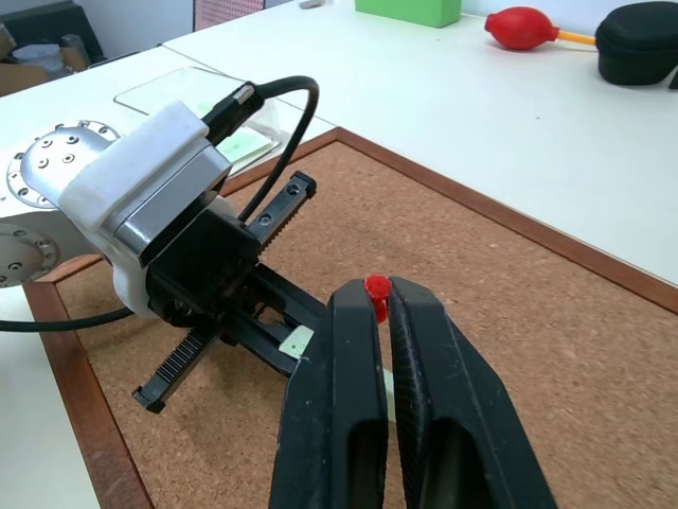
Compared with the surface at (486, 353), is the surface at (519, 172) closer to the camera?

no

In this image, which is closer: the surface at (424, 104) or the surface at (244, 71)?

the surface at (424, 104)

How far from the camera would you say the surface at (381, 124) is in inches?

16.6 in

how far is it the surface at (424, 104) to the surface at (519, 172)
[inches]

6.0 in

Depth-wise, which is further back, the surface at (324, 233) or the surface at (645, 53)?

the surface at (645, 53)

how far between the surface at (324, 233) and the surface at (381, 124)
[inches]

7.1 in

